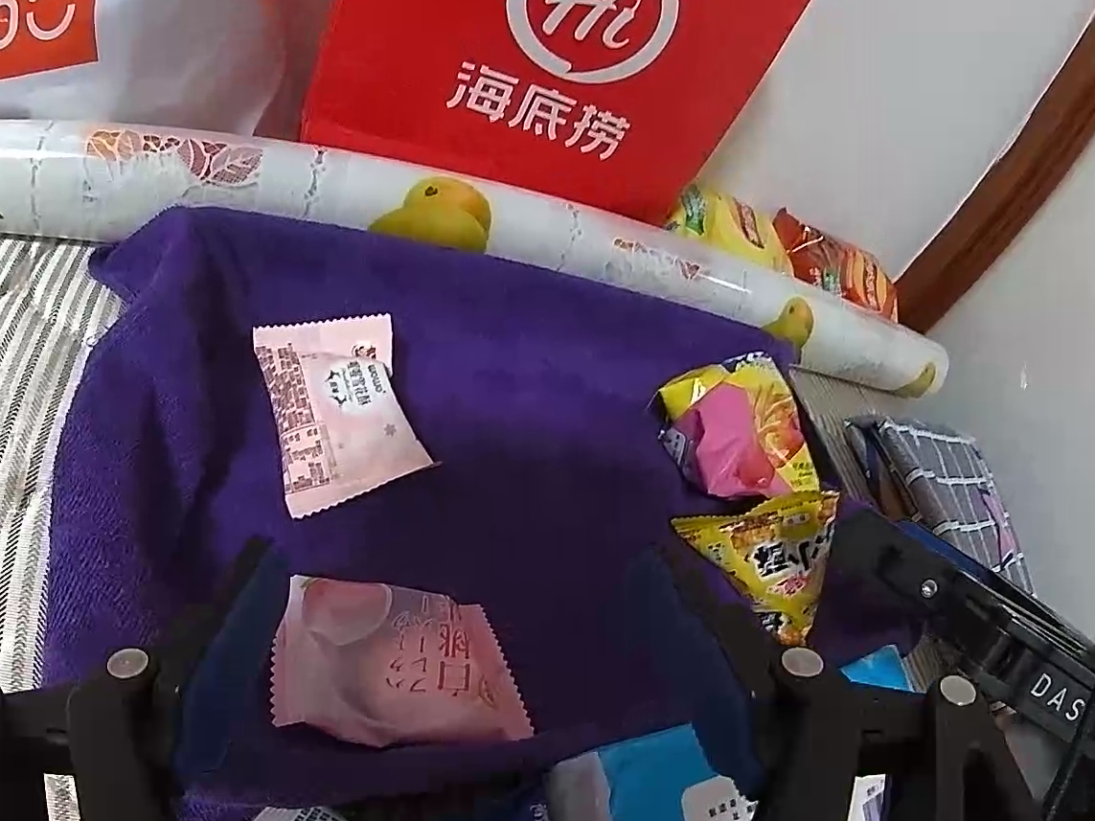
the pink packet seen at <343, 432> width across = 4.3cm
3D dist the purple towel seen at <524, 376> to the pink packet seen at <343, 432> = 10.3cm
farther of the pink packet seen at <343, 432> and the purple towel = the purple towel
